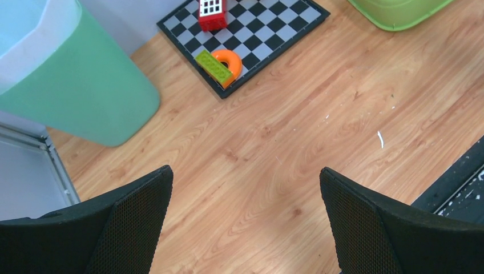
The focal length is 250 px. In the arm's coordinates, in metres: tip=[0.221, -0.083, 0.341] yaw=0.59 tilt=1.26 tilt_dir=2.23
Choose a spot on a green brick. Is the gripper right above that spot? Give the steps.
Green brick: at (209, 63)
Spot straight below the gripper: (286, 215)
Gap right in the image ~ -0.150 m
Gap up in the image ~ 0.315 m
Image right, in the arm's axes = (cos(yaw), sin(yaw)) = (cos(0.59), sin(0.59)) = (0.831, 0.556)
Image up, in the arm's axes = (-sin(yaw), cos(yaw)) = (-0.556, 0.831)
Move = gap right * image right + gap up * image up = -0.150 * (0.831, 0.556) + 0.315 * (-0.556, 0.831) = (-0.300, 0.178) m
New position = tip + move = (0.221, -0.083) + (-0.300, 0.178) = (-0.079, 0.095) m
Length of the move = sqrt((-0.300)**2 + 0.178**2) = 0.349 m
Lined up (within 0.02 m)? 0.349 >= 0.02, so no
